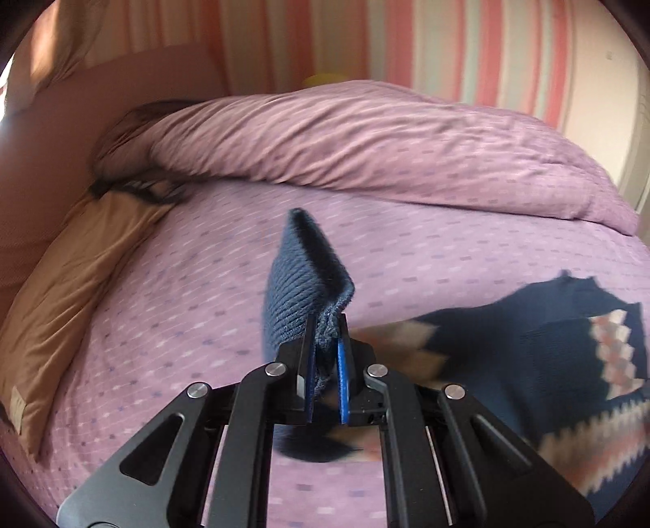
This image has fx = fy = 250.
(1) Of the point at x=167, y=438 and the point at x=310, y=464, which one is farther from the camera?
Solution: the point at x=310, y=464
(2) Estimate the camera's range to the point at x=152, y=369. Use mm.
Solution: around 267 mm
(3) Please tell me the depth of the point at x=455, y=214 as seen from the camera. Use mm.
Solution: around 472 mm
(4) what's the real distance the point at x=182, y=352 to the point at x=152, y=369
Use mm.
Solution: around 57 mm
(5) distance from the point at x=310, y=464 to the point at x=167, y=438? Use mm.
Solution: around 223 mm
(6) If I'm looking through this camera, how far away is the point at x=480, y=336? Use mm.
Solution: around 267 mm
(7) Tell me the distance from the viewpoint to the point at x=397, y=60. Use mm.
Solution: around 970 mm
